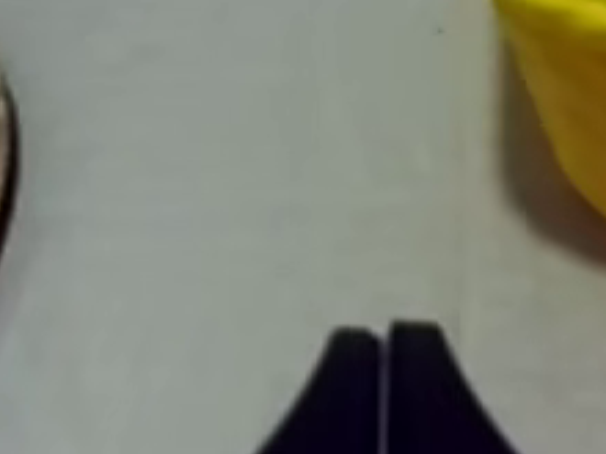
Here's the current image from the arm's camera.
(1) Depth reading at the surface at (48,94), in meters? Roughly is fine.
Solution: 0.41 m.
(2) How far does the surface at (114,389) sit from the surface at (381,37), in meters? Roughly is fine.
Solution: Just about 0.17 m.
(3) Estimate the true distance between the surface at (601,304) and the surface at (207,276). Measure in meters. Roughly is fine.
Solution: The distance is about 0.12 m.
